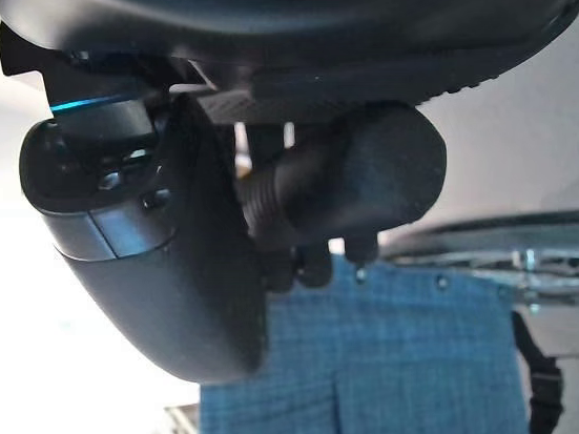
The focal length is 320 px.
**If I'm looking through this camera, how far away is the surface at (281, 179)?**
About 0.092 metres from the camera.

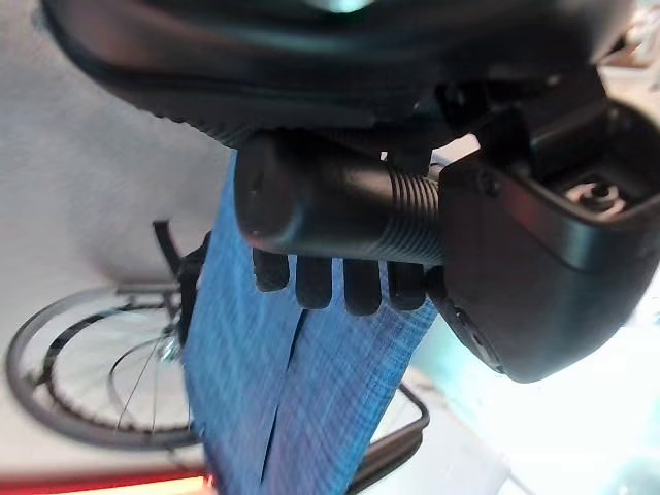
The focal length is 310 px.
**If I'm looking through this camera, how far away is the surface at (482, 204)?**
About 0.062 metres from the camera.

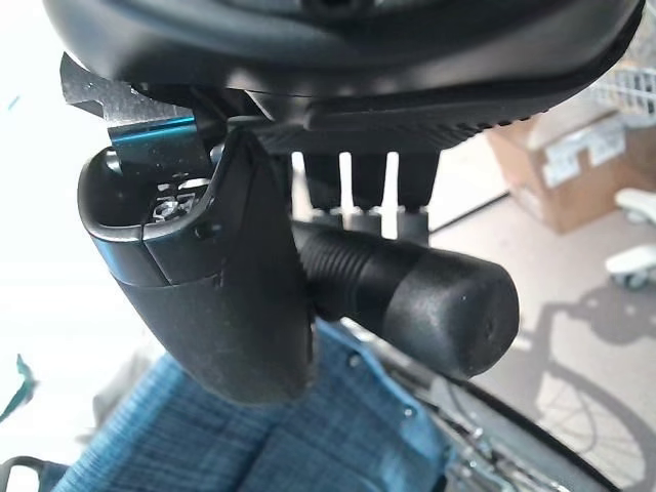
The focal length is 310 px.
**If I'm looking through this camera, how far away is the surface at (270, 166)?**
About 0.070 metres from the camera.

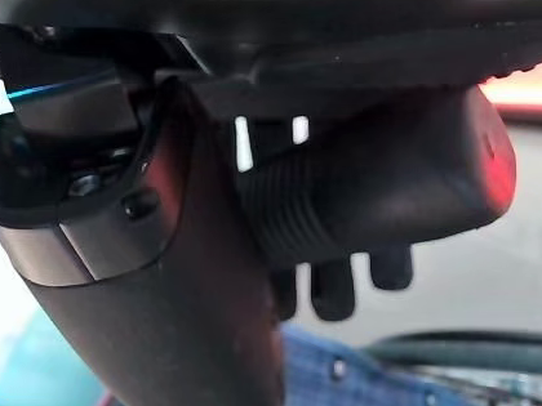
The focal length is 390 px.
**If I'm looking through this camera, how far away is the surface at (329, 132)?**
About 0.083 metres from the camera.

